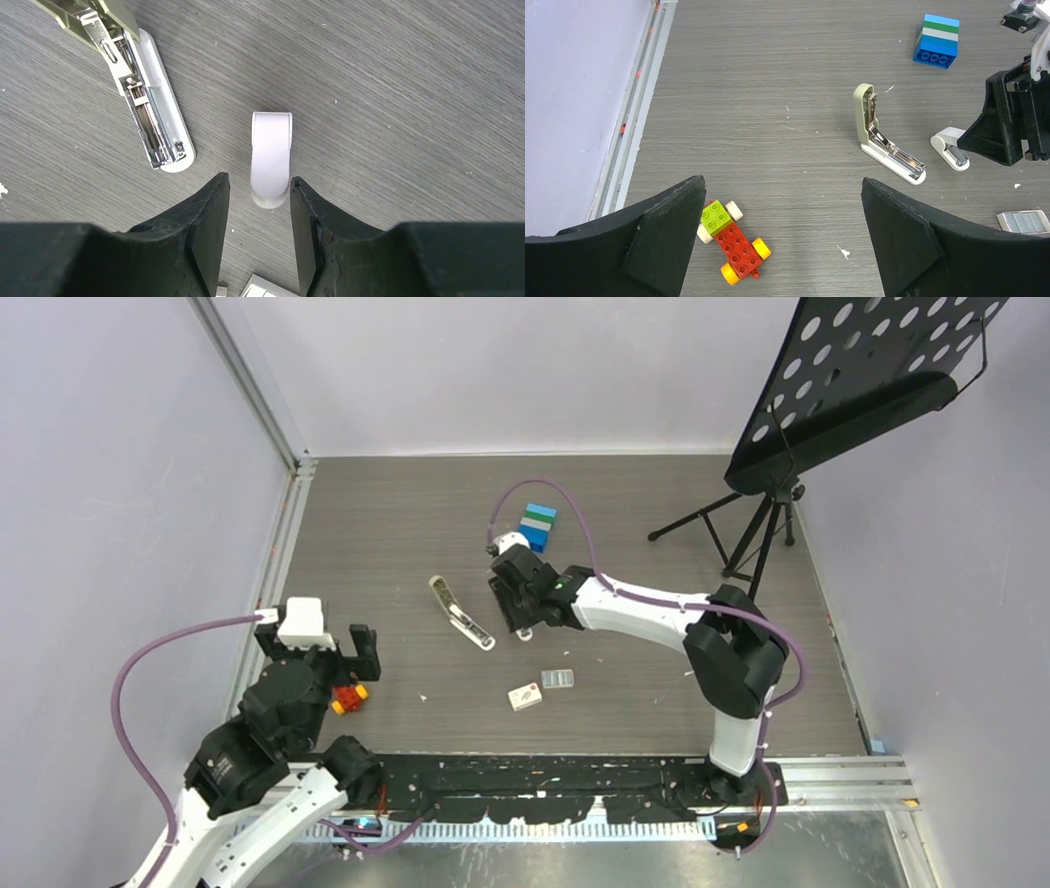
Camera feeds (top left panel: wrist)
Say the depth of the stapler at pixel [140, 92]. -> 17.7 cm
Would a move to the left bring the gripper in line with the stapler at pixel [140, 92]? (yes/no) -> yes
